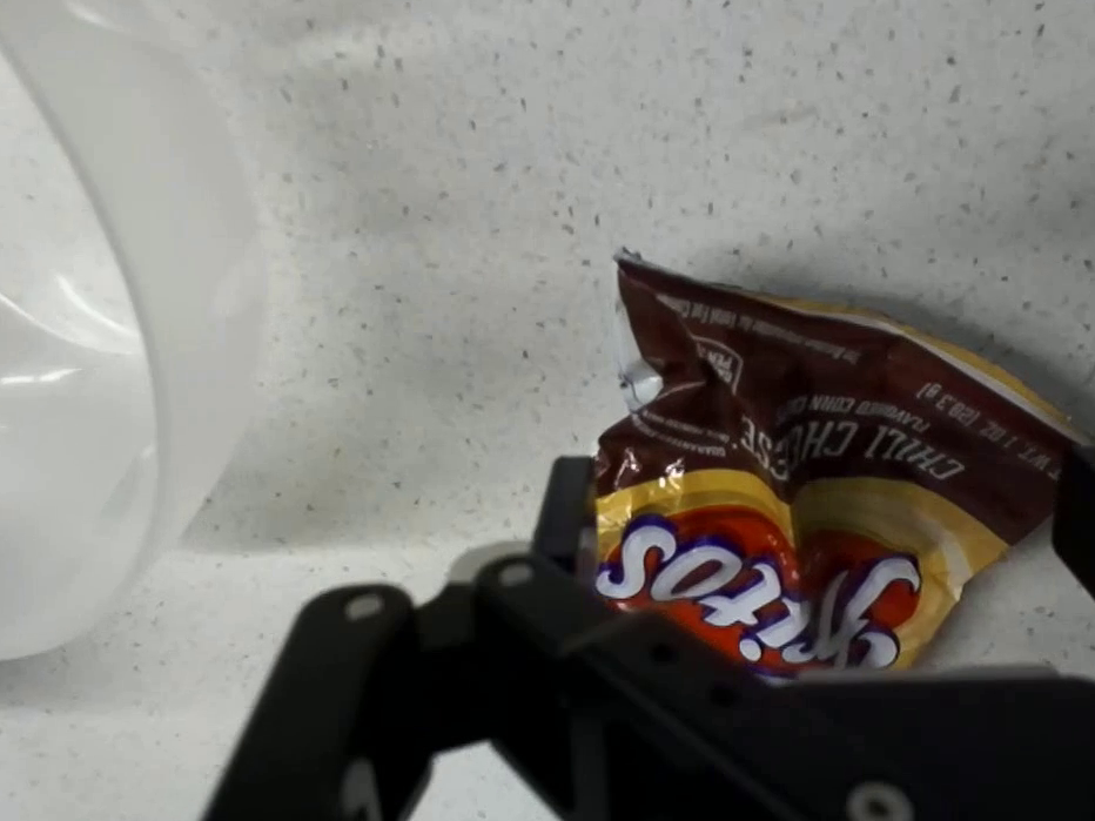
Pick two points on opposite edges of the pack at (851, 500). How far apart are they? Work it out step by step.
Actual size ≈ 11.1 cm
Edge pixels: (599, 439), (1018, 541)
Size in the image = √((1018 − 599)² + (541 − 439)²) = 431 px
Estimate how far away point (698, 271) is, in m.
0.224
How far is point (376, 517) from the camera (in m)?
0.284
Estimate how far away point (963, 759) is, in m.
0.081
